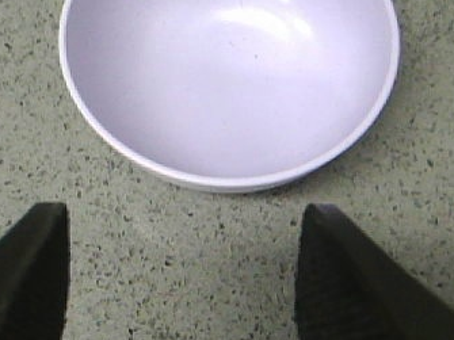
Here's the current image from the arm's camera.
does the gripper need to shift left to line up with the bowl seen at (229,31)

no

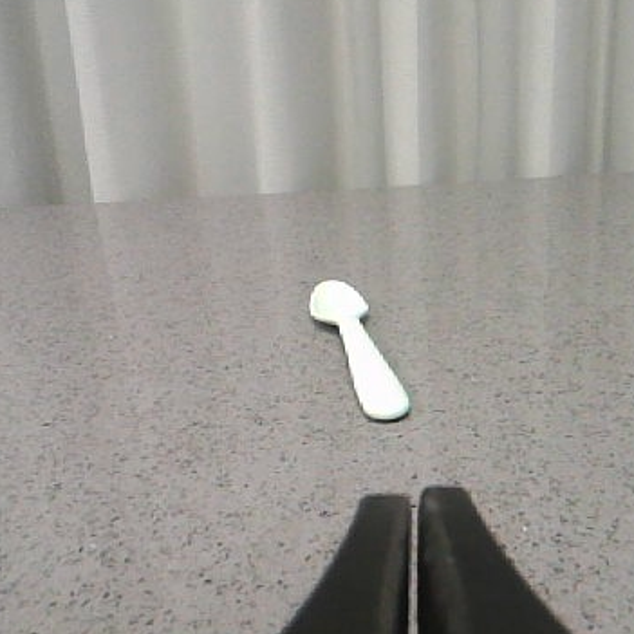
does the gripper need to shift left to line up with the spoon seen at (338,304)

yes

